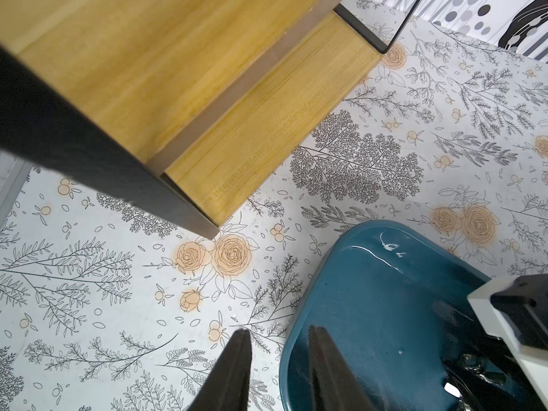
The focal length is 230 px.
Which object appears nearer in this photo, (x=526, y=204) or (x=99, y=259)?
(x=99, y=259)

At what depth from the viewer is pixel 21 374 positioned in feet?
0.67

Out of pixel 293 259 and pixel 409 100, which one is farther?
pixel 409 100

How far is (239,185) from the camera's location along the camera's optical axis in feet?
0.78

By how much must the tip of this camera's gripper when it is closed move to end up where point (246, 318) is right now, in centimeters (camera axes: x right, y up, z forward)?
(-2.8, -5.2, 13.0)

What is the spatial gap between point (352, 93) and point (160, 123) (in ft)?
0.86

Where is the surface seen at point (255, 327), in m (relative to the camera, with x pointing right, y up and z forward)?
(-0.018, -0.111, 0.224)

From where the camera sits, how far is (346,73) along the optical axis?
27.0 cm

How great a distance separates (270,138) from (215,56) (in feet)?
0.56

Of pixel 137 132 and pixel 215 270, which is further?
pixel 215 270

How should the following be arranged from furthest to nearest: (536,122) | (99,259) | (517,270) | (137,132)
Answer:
(536,122) > (517,270) > (99,259) > (137,132)

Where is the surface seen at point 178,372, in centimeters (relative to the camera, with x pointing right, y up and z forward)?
(-8.7, -14.3, 21.2)

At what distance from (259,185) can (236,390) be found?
0.19 meters

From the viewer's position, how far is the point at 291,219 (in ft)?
0.80

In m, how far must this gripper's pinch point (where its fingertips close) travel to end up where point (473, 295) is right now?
0.15

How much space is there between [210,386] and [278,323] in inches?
6.91

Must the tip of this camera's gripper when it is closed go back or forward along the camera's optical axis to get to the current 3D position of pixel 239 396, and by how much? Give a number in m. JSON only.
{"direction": "back", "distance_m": 0.018}

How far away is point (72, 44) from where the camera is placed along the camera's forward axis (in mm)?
74

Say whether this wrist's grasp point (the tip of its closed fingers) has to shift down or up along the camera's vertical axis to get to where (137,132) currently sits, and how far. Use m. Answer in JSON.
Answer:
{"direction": "up", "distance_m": 0.072}

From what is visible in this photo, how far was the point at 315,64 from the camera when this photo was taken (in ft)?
0.88

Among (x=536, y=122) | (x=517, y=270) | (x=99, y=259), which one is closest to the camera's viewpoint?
(x=99, y=259)

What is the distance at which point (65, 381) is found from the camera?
8.04 inches

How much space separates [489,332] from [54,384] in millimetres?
344

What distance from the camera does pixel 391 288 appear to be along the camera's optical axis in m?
0.23

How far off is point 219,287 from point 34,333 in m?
0.17

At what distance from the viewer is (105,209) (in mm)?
233

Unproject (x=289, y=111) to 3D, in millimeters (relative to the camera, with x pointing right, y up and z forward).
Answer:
(17, 97, 255)
